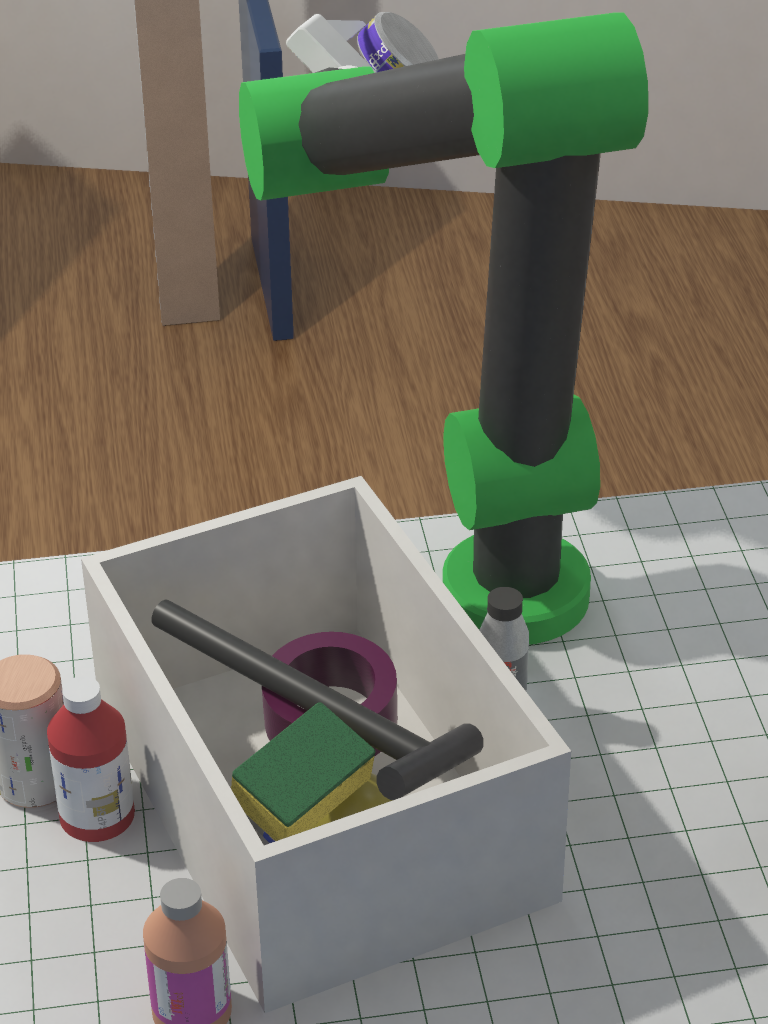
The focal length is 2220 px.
(1) how far away is the bottle at (x=90, y=764) from the camera in this shot
Answer in feet.
Solution: Approximately 5.9ft.
(2) Please report the distance between the lens and the hammer at (x=309, y=692). Answer in feet.
Solution: Approximately 5.8ft.
(3) What's the distance to the sponge at (x=302, y=773) from the camera position? Answer in feet.
Solution: Approximately 5.6ft.
(4) Estimate the camera's range to the can at (x=27, y=729). Answer in feet.
Solution: Approximately 6.0ft.
(5) Is the distance from the camera to the spot at (x=591, y=94) smaller than the distance from the camera to the spot at (x=662, y=91)? Yes or no?
Solution: Yes.
(6) Report the depth value at the spot at (x=274, y=797). Answer in feet.
Solution: Approximately 5.5ft.
(7) I'd like to know which is nearer the camera: the spot at (x=592, y=7) or the spot at (x=728, y=899).
Solution: The spot at (x=728, y=899).
(8) The spot at (x=105, y=544) is how far from the camera? Answer in feet.
Solution: Approximately 12.0ft.
